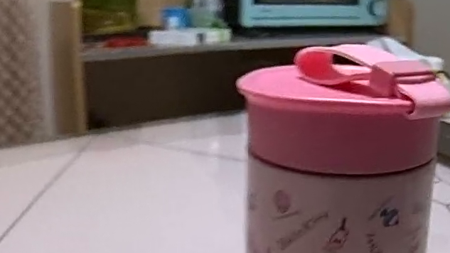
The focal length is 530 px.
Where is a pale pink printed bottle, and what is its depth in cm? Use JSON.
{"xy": [343, 126], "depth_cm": 18.5}
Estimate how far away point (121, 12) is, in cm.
116.7
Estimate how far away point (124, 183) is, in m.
0.464
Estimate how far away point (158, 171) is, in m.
0.499
